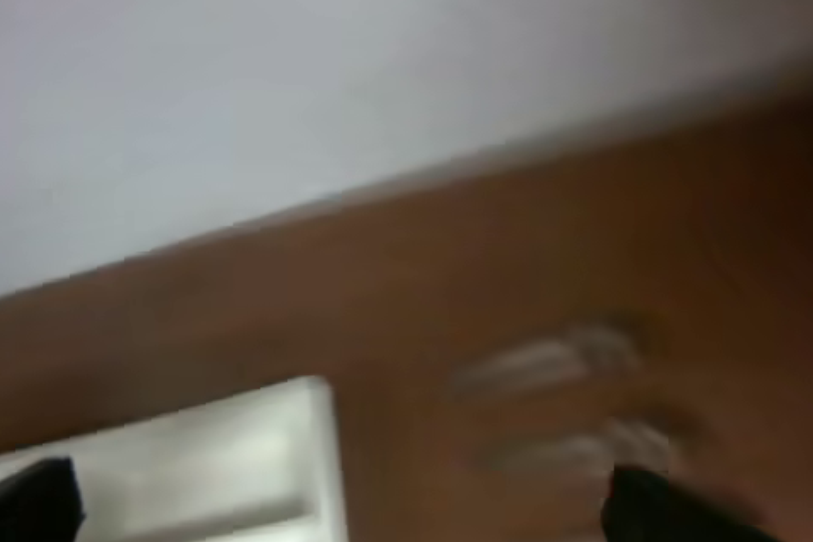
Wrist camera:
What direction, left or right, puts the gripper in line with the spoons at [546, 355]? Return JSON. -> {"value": "right"}
